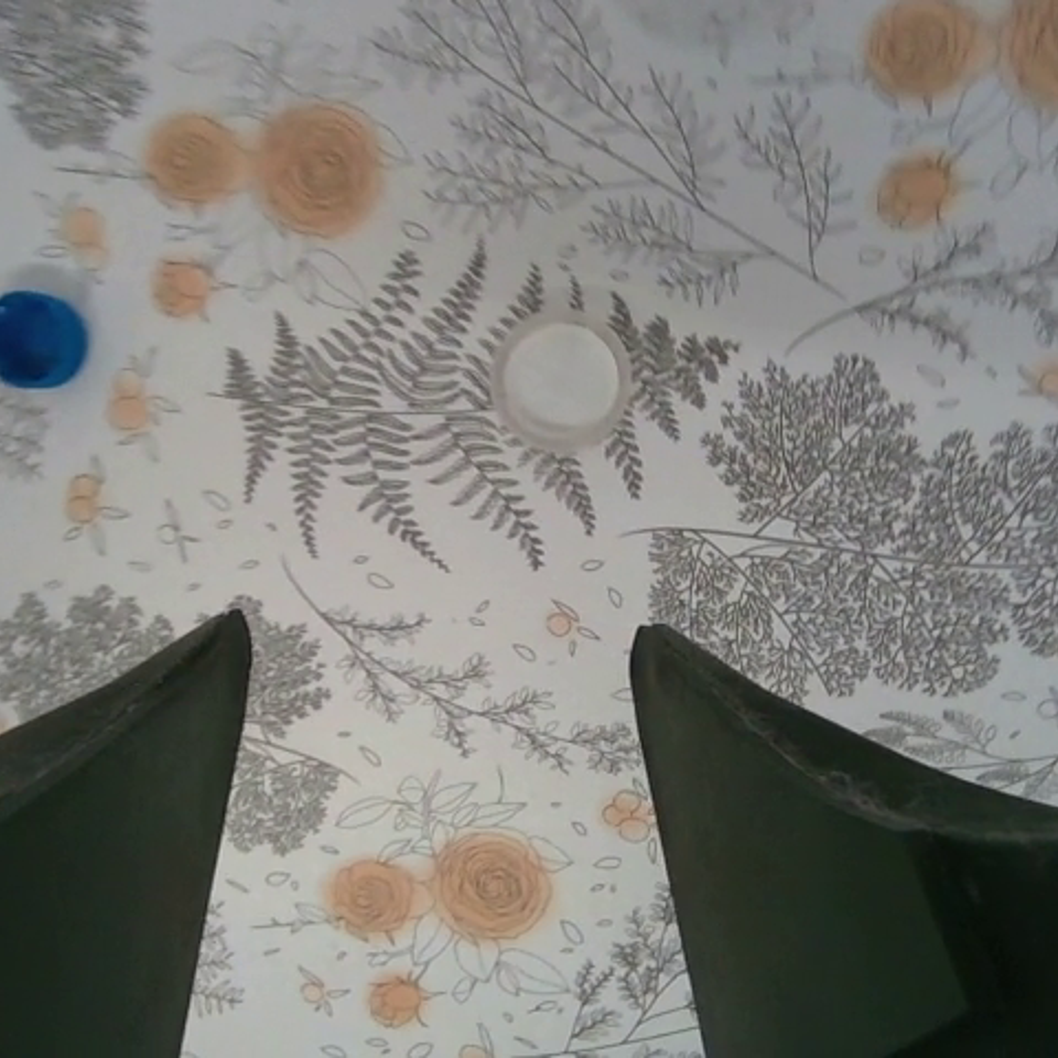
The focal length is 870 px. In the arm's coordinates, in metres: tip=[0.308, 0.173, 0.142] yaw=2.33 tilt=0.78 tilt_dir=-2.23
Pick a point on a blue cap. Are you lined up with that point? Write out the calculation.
Blue cap: pixel (31, 331)
Spot straight below the gripper: (507, 548)
Error right in the picture ≈ -0.153 m
Error up in the picture ≈ 0.068 m
Picture right, in the arm's axes = (cos(yaw), sin(yaw)) = (cos(2.33), sin(2.33)) = (-0.688, 0.725)
Picture up, in the arm's axes = (-sin(yaw), cos(yaw)) = (-0.725, -0.688)
Move = error right · picture right + error up · picture up = -0.153 · (-0.688, 0.725) + 0.068 · (-0.725, -0.688) = (0.056, -0.158) m
Target = tip + move = (0.308, 0.173) + (0.056, -0.158) = (0.364, 0.015) m
Length of the move = √(0.056² + (-0.158)²) = 0.168 m
Lined up (within 0.02 m)? 0.168 ≥ 0.02, so no
